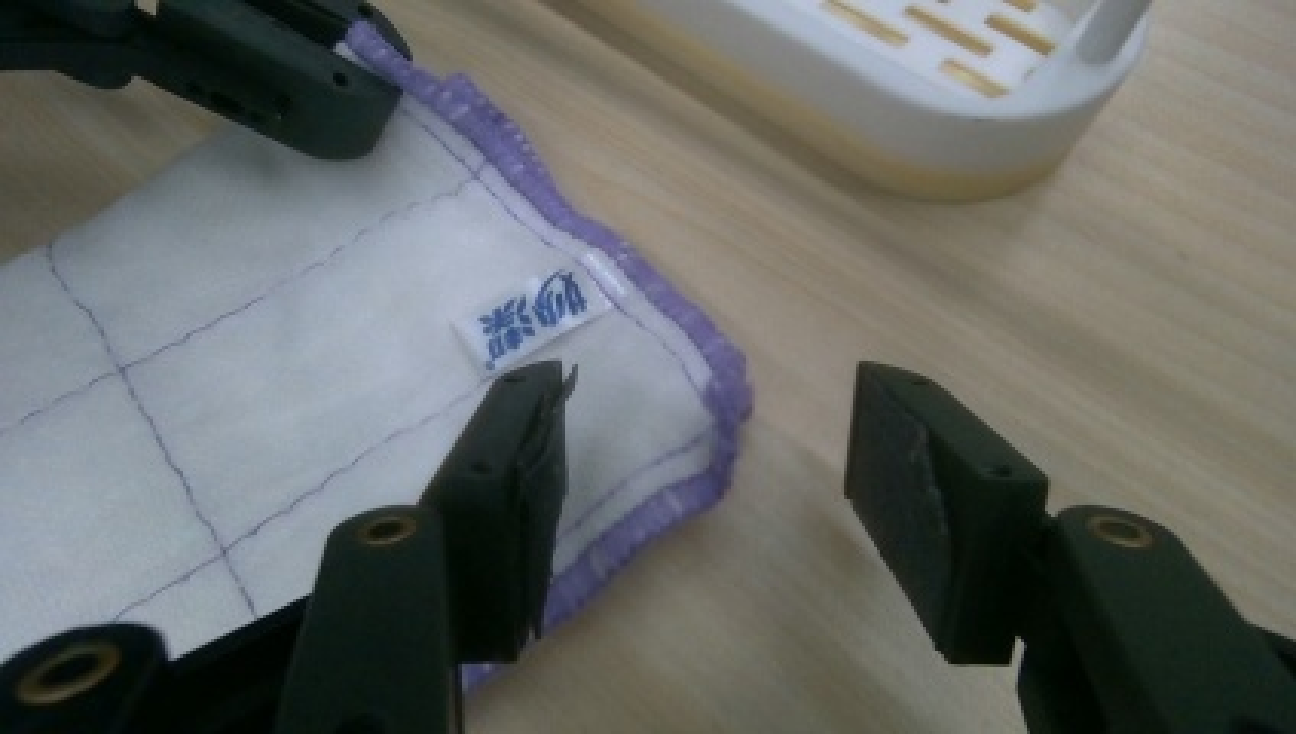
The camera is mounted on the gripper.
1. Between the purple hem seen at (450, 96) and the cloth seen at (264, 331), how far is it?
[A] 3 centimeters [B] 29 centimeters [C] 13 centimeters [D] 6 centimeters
D
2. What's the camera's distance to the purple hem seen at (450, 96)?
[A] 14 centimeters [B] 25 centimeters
A
